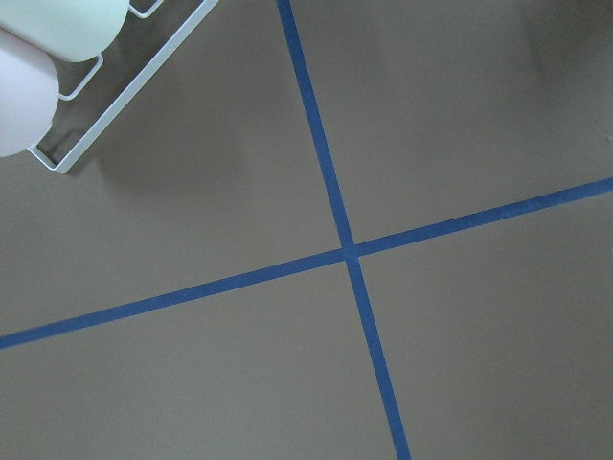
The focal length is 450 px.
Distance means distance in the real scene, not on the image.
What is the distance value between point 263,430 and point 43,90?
28.2 cm

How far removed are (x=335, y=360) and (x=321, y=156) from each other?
15.8 centimetres

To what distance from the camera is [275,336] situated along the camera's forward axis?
1.140 ft

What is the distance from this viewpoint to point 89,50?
270mm

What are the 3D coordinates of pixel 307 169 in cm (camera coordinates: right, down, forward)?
(0.1, -4.9, 34.5)

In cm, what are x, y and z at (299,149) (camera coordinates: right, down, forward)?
(-0.6, -6.5, 34.6)

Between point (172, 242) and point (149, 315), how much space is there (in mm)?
61

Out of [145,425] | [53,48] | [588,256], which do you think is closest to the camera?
[53,48]

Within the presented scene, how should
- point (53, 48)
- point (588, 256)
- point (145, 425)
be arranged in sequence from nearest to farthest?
1. point (53, 48)
2. point (588, 256)
3. point (145, 425)

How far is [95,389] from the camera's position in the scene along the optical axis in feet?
1.177

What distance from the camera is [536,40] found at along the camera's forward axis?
1.089 feet

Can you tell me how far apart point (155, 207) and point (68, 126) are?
0.098 metres

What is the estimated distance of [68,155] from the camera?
348 millimetres

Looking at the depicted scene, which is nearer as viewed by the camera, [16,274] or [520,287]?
[520,287]

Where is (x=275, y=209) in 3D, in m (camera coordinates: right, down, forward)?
(-0.025, -0.018, 0.347)

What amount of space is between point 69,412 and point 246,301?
0.567ft

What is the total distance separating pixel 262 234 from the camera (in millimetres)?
348

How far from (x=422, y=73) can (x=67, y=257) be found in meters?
0.316

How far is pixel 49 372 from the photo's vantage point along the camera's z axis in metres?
0.362

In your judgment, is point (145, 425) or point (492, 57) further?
point (145, 425)

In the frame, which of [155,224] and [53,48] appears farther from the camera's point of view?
[155,224]

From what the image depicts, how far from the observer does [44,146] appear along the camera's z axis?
361 mm

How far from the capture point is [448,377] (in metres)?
0.337
